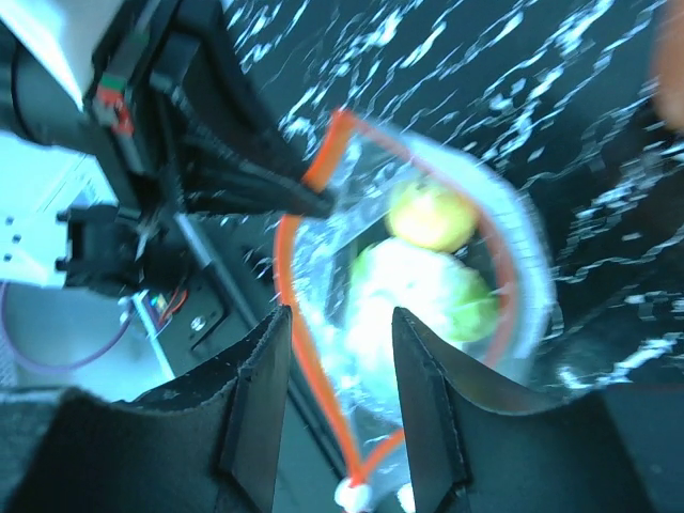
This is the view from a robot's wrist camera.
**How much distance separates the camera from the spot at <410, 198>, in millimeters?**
320 millimeters.

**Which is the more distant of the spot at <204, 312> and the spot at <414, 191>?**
The spot at <204, 312>.

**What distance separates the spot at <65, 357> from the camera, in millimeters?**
602 millimeters.

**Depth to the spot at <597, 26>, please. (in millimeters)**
361 millimeters.

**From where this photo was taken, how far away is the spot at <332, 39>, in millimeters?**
485 millimeters.

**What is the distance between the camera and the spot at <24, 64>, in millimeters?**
154 millimeters.

